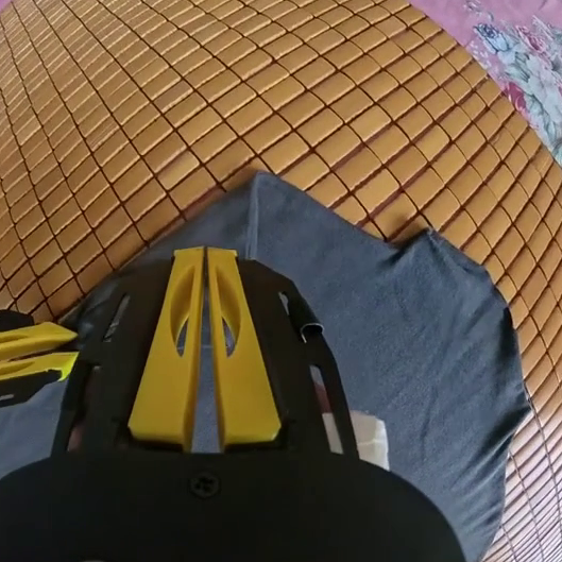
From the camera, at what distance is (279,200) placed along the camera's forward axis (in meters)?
0.226

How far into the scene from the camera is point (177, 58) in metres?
0.231

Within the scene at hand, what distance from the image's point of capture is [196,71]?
0.757 feet

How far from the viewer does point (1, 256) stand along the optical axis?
21.9 centimetres

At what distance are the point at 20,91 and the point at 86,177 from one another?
20.8cm

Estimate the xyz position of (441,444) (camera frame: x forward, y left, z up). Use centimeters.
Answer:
(22.5, -14.6, -14.1)

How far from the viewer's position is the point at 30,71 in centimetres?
23.2

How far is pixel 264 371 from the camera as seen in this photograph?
74 mm

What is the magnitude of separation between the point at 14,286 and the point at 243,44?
34.2 centimetres

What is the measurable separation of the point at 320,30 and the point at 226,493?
34.7 centimetres

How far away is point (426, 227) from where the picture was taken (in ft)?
0.713

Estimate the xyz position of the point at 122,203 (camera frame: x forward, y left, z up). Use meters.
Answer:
(0.227, 0.137, 0.068)

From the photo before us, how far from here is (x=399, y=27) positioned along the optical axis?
238mm

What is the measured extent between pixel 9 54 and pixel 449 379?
0.685 m

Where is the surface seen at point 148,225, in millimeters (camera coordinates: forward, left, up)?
(225, 109, 45)

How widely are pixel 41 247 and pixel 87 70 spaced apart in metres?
0.212

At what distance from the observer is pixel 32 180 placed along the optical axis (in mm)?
225

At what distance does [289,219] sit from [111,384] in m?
0.186
